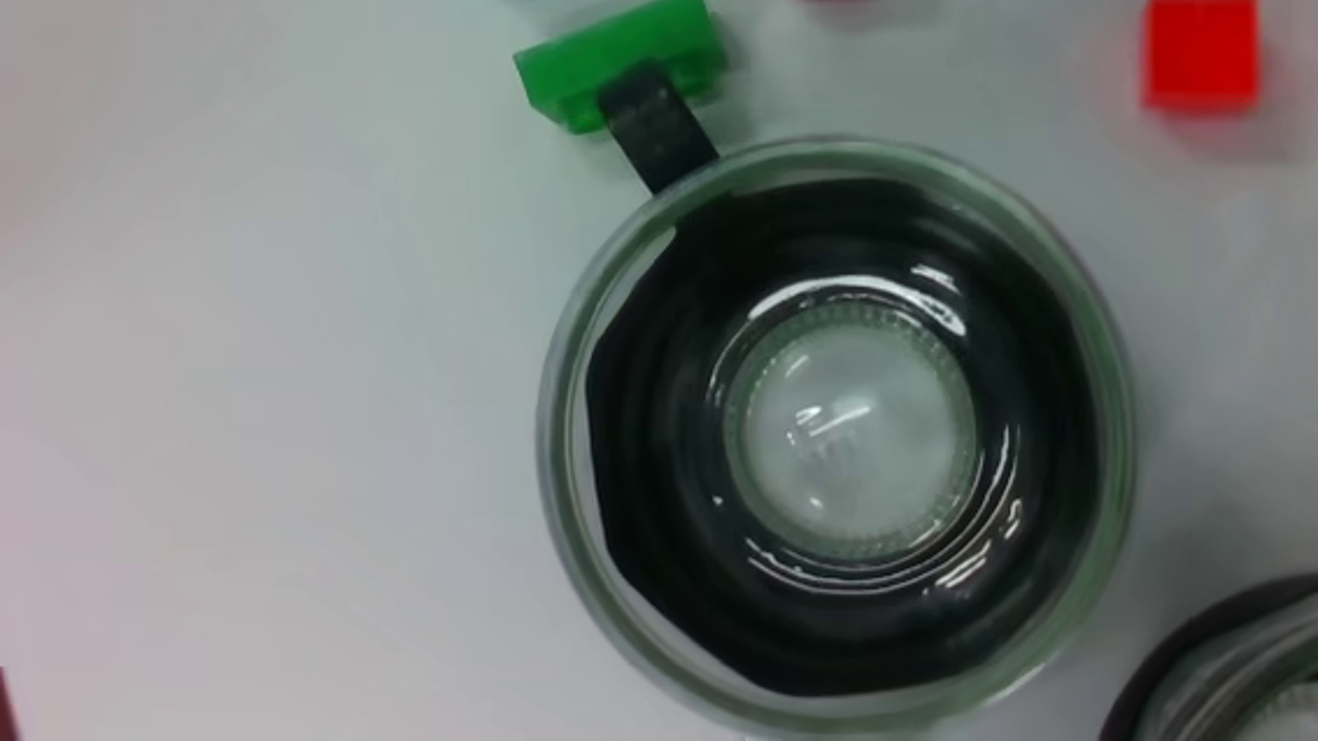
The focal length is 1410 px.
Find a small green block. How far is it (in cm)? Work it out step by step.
Location: (669, 31)
Edges: (533, 103), (715, 33)
Apparent size = √((715 − 533)² + (103 − 33)²) = 195 px
Actual size ≈ 3.0 cm
Depth = focal length × actual size ÷ apparent size = 1410 × 3.0 ÷ 195 = 21.7 cm
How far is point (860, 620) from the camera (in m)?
0.20
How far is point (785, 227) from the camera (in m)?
0.20
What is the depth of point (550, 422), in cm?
18.6
